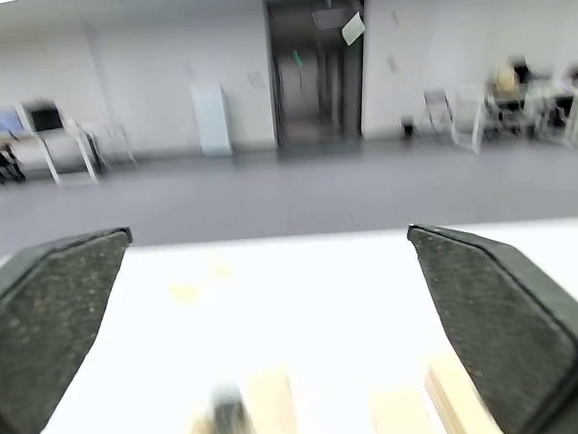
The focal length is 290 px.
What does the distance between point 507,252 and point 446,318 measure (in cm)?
2.6

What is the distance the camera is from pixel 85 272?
7.8cm

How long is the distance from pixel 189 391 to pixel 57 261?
243mm

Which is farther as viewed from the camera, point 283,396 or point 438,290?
point 283,396

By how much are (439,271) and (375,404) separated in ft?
0.69

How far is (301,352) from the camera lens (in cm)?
29.2

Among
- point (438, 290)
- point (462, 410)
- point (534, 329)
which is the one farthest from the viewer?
point (462, 410)

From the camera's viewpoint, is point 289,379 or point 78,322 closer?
point 78,322

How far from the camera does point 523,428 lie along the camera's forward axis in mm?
60

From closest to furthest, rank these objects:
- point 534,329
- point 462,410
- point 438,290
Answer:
1. point 534,329
2. point 438,290
3. point 462,410

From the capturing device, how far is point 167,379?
0.893 feet

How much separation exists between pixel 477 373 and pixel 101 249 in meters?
0.11

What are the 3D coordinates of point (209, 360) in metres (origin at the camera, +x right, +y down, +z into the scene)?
(-0.081, 0.146, 0.289)

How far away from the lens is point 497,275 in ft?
0.21

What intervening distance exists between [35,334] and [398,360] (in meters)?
0.29

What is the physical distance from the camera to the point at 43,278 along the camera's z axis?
6.5cm

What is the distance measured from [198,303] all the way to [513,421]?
0.36 m

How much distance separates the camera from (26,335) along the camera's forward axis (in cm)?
6.1

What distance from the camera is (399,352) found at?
0.28m

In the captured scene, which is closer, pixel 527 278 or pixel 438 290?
pixel 527 278

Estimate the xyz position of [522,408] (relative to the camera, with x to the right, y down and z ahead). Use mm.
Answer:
(49, 41, 60)

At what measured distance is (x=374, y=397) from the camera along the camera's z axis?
0.800 feet

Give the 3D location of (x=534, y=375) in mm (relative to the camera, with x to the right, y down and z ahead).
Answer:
(49, 32, 57)
